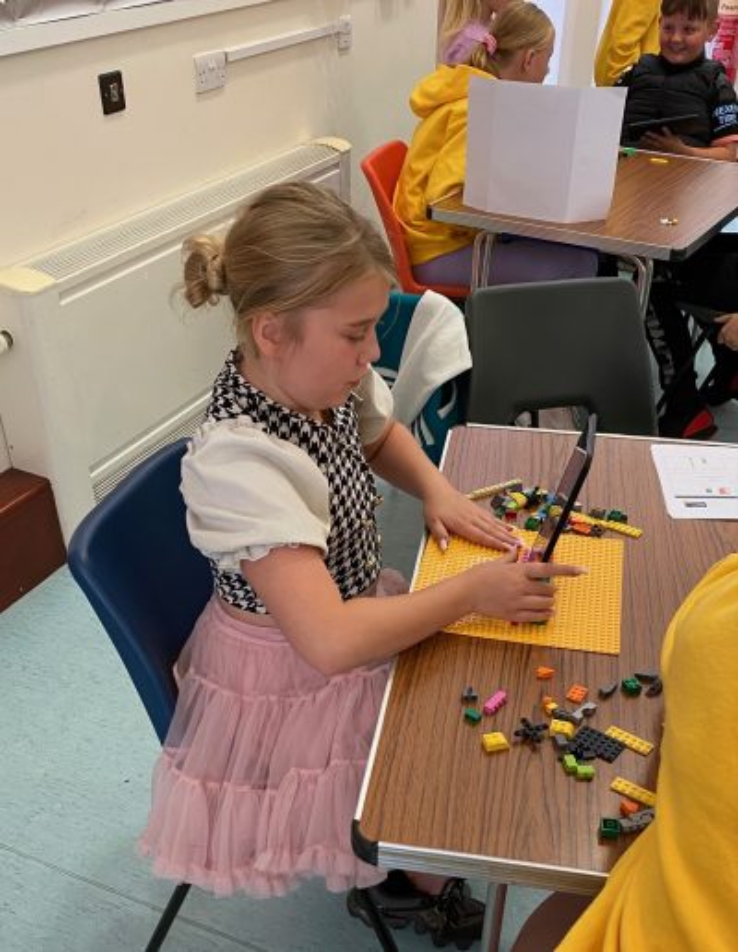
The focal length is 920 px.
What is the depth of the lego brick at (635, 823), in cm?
81.8
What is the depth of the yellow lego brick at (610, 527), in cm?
126.3
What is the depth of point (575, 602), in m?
1.123
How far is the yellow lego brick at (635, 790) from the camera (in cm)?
85.5
